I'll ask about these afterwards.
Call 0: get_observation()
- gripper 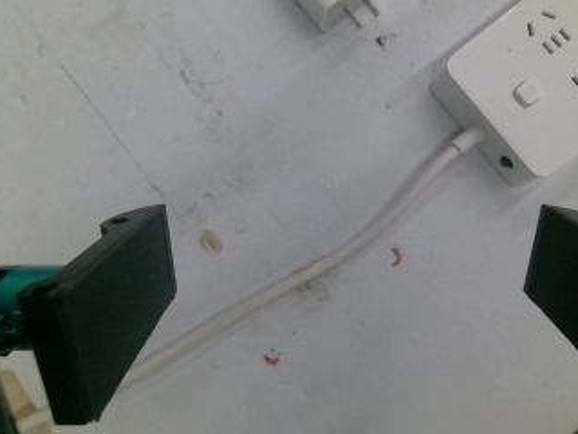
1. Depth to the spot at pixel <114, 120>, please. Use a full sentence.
The spot at pixel <114, 120> has a depth from the camera of 25.1 centimetres.
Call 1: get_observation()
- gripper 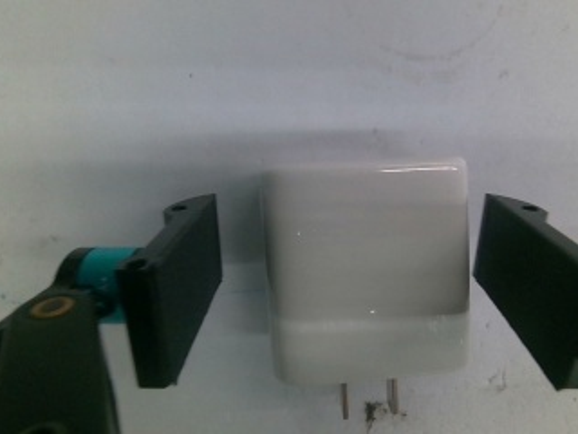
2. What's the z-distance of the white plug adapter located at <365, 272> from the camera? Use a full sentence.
The z-distance from the camera to the white plug adapter located at <365, 272> is 8.4 centimetres.
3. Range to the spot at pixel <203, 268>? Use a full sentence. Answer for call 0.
Looking through the camera, the spot at pixel <203, 268> is about 24.0 centimetres away.
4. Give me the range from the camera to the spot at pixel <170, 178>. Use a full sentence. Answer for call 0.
The camera's distance to the spot at pixel <170, 178> comes out to 24.6 centimetres.
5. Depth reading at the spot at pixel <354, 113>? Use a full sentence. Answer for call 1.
The spot at pixel <354, 113> lies at roughly 10.7 centimetres from the camera.
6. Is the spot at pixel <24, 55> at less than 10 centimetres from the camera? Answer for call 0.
nope
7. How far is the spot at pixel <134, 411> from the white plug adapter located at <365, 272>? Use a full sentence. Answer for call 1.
Measured point to point, the spot at pixel <134, 411> and the white plug adapter located at <365, 272> are 7.9 centimetres apart.
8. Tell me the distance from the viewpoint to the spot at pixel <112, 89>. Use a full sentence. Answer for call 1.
Seen from the camera, the spot at pixel <112, 89> lies at a depth of 10.6 centimetres.
